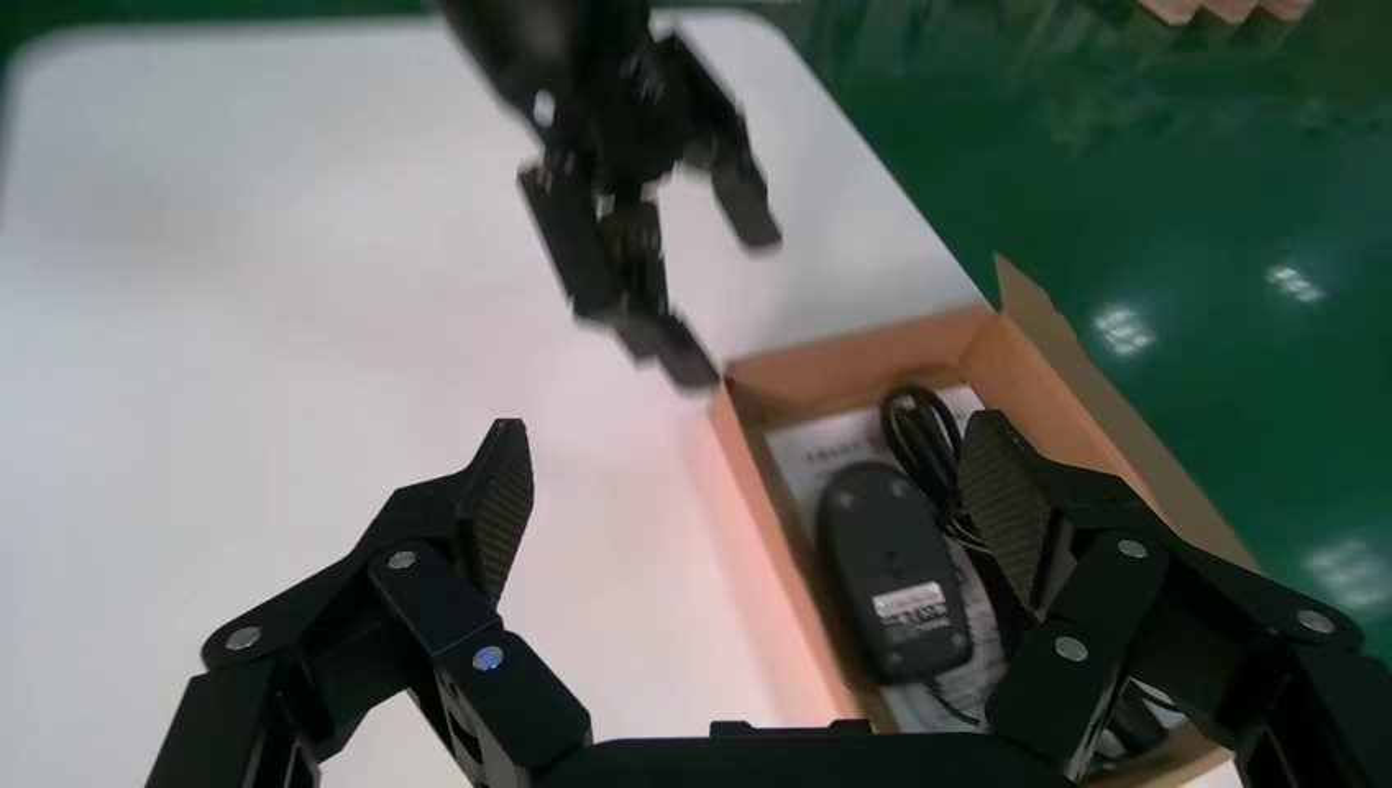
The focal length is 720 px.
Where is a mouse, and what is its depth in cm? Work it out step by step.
Position in the image: (887, 567)
Edge pixels: (849, 465), (933, 673)
Apparent size = √((933 − 849)² + (673 − 465)²) = 224 px
Actual size ≈ 11.5 cm
Distance from the camera = focal length × actual size ÷ apparent size = 720 × 11.5 ÷ 224 = 37.0 cm
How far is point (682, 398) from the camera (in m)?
0.43
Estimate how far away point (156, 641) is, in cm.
30.3
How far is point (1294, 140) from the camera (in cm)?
232.4
